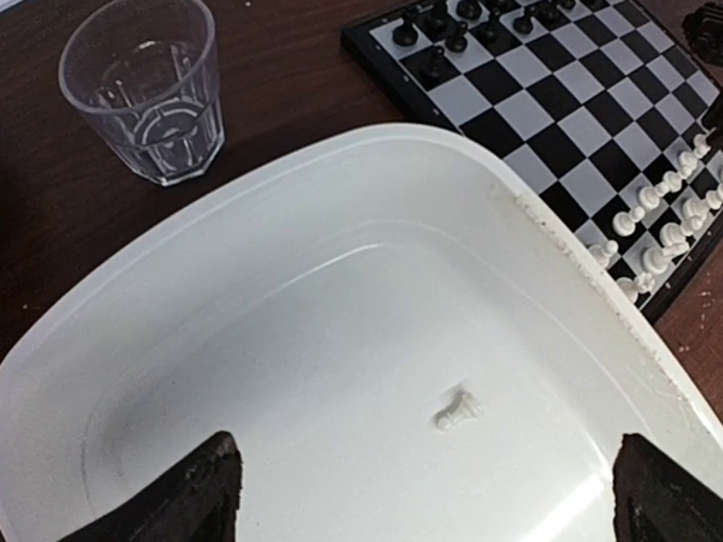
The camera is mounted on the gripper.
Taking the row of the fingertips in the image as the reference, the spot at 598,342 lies above it.
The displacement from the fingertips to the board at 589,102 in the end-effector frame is 11.6cm right, 2.9cm up and 27.0cm forward.
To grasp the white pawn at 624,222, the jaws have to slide right.
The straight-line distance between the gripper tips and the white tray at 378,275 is 17.0cm.
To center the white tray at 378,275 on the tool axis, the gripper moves 2.8cm left and 4.8cm down.
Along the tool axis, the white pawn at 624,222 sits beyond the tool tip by 19.5cm.
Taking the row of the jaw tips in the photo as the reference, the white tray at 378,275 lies above it.
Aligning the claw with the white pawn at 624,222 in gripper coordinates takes 12.3cm right and 3.3cm down.
